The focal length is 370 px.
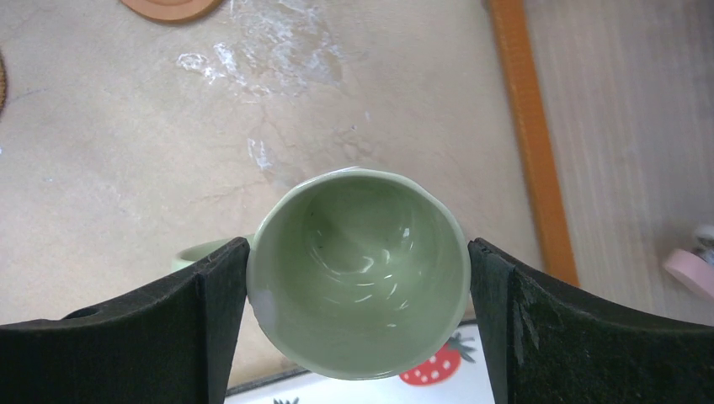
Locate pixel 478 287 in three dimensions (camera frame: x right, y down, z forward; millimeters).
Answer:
(42, 29, 133)

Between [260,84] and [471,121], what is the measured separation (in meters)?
0.156

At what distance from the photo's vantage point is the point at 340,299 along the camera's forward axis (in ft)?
0.575

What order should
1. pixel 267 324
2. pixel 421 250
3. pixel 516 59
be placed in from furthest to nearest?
pixel 516 59
pixel 421 250
pixel 267 324

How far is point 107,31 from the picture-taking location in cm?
25.0

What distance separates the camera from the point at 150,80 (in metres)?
0.255

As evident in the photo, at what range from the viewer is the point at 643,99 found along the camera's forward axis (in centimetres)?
27.7

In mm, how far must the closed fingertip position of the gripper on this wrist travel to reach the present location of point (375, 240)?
40

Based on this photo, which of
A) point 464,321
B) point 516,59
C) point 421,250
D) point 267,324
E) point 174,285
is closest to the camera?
point 174,285

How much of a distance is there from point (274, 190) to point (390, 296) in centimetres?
13.5

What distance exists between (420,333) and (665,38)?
11.72 inches

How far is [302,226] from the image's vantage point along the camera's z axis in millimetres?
185

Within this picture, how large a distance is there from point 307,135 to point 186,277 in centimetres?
18.2

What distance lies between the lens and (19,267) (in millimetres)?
265

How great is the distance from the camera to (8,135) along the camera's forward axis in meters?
0.254

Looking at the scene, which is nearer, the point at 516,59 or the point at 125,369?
the point at 125,369

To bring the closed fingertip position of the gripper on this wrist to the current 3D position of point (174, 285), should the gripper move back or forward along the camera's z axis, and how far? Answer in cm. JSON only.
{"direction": "back", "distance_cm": 5.6}

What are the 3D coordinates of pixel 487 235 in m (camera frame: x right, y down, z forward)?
(0.097, 0.021, 0.284)

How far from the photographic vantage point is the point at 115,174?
0.262m

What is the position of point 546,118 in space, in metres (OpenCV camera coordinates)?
(0.127, -0.063, 0.254)

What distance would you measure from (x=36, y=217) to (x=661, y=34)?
481 millimetres

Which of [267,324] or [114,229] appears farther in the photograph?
[114,229]

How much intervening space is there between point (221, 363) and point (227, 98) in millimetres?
201

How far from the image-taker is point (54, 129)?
0.837 feet

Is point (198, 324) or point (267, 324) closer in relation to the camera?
point (198, 324)

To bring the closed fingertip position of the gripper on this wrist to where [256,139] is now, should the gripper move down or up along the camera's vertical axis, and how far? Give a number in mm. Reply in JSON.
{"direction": "up", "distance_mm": 65}

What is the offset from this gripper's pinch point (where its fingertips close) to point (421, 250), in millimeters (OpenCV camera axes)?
(30, 5, 28)
